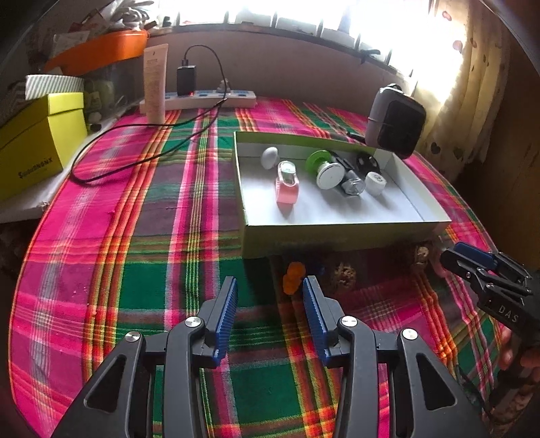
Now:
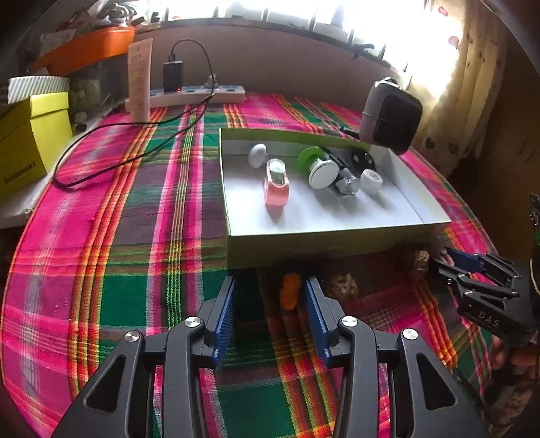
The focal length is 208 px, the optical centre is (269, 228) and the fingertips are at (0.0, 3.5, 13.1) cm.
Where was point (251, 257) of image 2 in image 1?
[264, 247]
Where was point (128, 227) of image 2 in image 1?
[149, 220]
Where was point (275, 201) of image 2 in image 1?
[286, 199]
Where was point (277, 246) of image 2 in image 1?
[287, 239]
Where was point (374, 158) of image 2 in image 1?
[378, 162]
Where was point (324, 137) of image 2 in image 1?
[332, 141]
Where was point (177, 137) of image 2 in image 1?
[192, 139]
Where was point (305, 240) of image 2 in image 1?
[313, 234]
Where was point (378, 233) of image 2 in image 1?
[381, 229]
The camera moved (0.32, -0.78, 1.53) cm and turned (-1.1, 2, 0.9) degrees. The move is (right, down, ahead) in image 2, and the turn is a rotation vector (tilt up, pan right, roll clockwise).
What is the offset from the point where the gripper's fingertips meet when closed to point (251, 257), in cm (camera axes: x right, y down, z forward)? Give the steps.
Same point in image 1: (264, 247)
Lens distortion: small
With the camera's turn undone = (264, 247) rotated by (1.1, -2, -0.9) degrees = (257, 243)
Disparity in y = 243 - 257 = -14 px
Pixels from centre = 243 - 228 = 15 px
Depth = (focal length · move down - pixels from centre · move ahead) / disparity = (208 · (-0.78) - 15 · 1.53) / (-14) = (-162.24 - 22.95) / (-14) = -185.19 / (-14) = 13.2 cm
Right of the camera = (x - centre x) · depth / focal length = (251 - 269) · 13.2 / 208 = -1.1 cm
Down from the camera = (y - centre y) · depth / focal length = (257 - 228) · 13.2 / 208 = 1.8 cm
Offset = (right, down, depth) - fingertips = (-1.1, 1.8, 13.2) - (0.0, 3.5, 13.1) = (-1.1, -1.7, 0.1) cm
Between the fingers? maybe
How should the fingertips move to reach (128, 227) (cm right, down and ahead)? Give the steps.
Same point in image 1: (149, 220)
Lens distortion: too large to triangulate
Depth by eye ≈ 14.1 cm
Right of the camera ≈ -11.5 cm
Down from the camera ≈ -0.1 cm
Offset = (right, down, depth) - fingertips = (-11.5, -0.1, 14.1) - (0.0, 3.5, 13.1) = (-11.5, -3.6, 1.0) cm
Between the fingers? no
